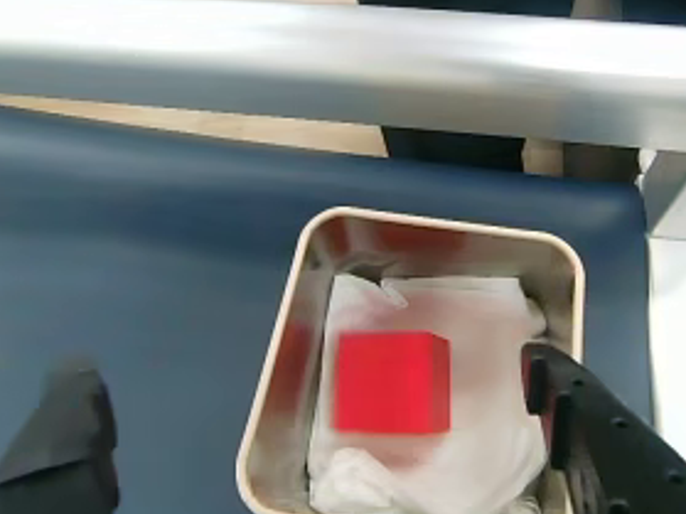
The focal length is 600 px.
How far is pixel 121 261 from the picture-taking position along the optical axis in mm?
263

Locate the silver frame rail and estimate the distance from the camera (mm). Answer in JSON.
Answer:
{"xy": [185, 47], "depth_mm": 183}

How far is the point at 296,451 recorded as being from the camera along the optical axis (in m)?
0.179

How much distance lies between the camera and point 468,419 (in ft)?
0.585

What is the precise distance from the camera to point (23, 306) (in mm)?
263

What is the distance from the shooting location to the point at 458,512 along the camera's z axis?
0.559 feet

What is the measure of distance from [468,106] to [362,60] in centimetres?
3.4

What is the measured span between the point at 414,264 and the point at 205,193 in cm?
11.8

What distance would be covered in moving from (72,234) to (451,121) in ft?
0.572

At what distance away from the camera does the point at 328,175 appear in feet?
0.863

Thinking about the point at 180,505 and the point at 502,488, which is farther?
the point at 180,505

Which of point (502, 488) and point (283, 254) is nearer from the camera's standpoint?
point (502, 488)

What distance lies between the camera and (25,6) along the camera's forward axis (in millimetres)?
196

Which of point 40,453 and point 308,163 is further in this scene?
point 308,163

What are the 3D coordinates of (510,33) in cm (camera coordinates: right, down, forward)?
(4.7, -6.3, 16.1)

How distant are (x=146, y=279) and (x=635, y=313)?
193 mm

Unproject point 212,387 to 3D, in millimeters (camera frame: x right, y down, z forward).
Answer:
(-46, 47, 239)

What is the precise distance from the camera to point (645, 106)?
159 mm

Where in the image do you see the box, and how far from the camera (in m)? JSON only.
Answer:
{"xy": [274, 409], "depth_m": 0.166}
